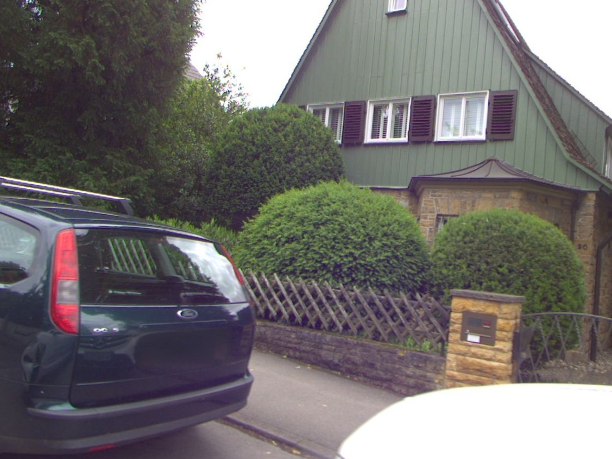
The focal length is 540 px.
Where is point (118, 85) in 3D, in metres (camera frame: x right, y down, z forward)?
(-3.54, -2.65, 10.73)

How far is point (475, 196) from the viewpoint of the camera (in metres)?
9.90

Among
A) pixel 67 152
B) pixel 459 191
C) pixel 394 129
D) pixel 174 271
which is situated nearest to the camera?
pixel 174 271

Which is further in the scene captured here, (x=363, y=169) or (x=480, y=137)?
(x=363, y=169)

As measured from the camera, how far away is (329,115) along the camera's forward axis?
45.8 ft

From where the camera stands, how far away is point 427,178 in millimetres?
10352

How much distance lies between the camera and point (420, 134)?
476 inches

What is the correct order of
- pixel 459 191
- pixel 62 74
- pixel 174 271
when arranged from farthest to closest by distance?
1. pixel 62 74
2. pixel 459 191
3. pixel 174 271

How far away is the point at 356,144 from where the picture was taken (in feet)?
43.1

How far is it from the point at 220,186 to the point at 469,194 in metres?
5.14

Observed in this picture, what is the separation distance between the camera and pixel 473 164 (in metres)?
11.3

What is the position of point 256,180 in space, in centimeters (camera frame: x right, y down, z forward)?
(-98, -96, 1108)

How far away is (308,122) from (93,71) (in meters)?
4.22

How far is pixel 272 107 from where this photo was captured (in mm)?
12353

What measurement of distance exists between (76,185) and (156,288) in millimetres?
7915

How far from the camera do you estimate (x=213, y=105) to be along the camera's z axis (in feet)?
50.2

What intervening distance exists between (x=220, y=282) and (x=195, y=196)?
11.9 metres

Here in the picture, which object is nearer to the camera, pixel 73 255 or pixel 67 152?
pixel 73 255

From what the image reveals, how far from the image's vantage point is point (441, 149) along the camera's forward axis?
11.8 meters

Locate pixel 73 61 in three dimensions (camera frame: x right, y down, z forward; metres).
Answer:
(-4.14, -2.89, 10.21)

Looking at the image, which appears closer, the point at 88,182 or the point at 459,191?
the point at 459,191

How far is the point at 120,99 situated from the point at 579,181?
9194 millimetres

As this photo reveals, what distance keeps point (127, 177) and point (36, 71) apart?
251cm
